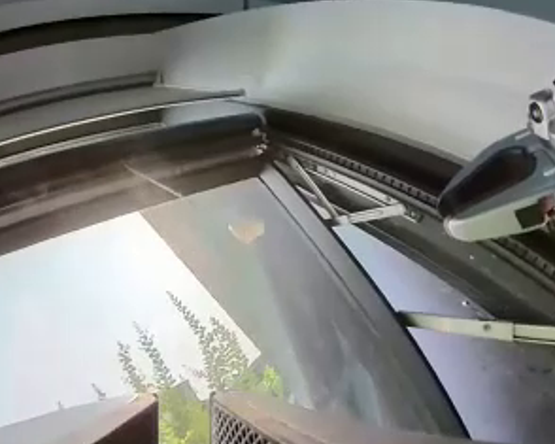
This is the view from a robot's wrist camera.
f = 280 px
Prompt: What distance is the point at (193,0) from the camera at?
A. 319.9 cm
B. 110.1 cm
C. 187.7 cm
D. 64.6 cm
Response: B.

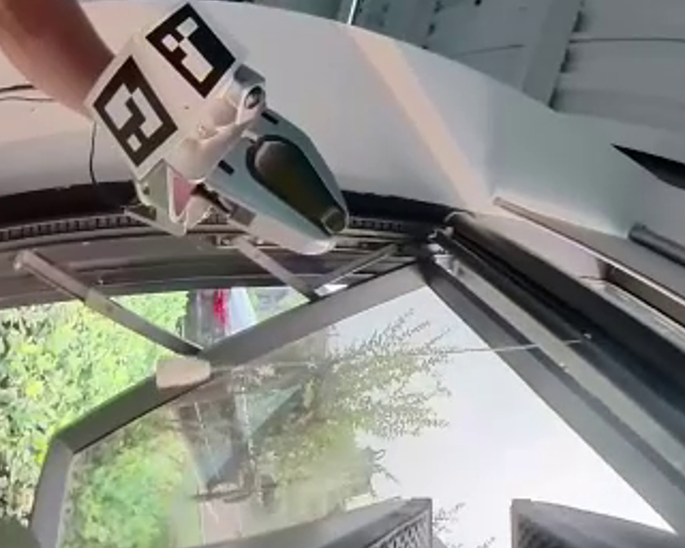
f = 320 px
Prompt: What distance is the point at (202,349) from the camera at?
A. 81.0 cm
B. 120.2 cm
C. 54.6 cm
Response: C.

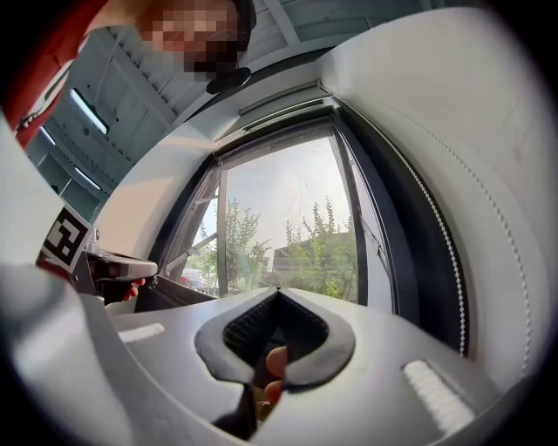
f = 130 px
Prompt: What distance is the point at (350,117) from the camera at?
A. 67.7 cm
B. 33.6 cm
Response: B.

